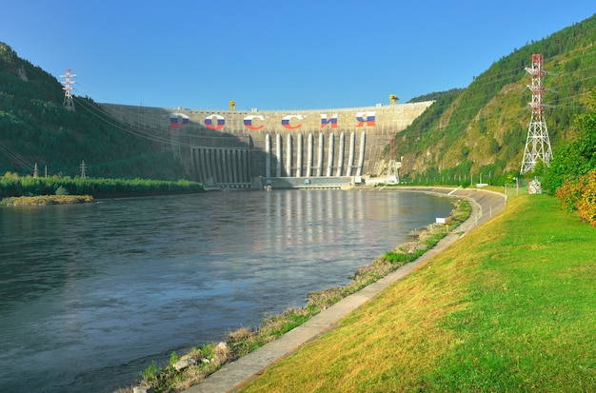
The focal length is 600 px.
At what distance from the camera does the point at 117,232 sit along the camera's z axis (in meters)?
59.5

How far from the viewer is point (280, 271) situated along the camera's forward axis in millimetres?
33781

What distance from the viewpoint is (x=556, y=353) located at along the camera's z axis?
33.1 ft

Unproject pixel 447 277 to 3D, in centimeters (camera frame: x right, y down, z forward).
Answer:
(492, 265, 1980)

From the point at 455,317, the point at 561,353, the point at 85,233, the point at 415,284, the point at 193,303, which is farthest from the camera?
the point at 85,233

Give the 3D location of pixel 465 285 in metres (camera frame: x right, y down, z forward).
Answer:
(4.62, 2.47, 16.69)

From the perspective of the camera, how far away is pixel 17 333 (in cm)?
2111

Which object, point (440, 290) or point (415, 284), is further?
point (415, 284)

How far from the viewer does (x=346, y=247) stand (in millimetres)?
44500

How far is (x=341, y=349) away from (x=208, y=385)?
300cm

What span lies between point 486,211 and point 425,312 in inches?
2502

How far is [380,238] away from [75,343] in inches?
1330

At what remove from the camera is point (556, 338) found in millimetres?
10766

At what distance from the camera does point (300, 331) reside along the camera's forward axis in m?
17.3

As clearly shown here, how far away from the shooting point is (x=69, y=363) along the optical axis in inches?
694

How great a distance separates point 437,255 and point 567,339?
21.0 metres

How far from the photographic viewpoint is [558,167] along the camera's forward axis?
190 ft

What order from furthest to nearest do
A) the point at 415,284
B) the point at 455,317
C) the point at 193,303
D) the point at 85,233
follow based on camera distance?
the point at 85,233, the point at 193,303, the point at 415,284, the point at 455,317

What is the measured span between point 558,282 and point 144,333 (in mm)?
13348

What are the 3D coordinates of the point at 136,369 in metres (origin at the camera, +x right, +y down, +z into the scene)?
(-4.50, 4.84, 16.86)

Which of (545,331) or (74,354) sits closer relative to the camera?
(545,331)

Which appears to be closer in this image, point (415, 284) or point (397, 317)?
point (397, 317)

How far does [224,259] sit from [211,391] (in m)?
27.0
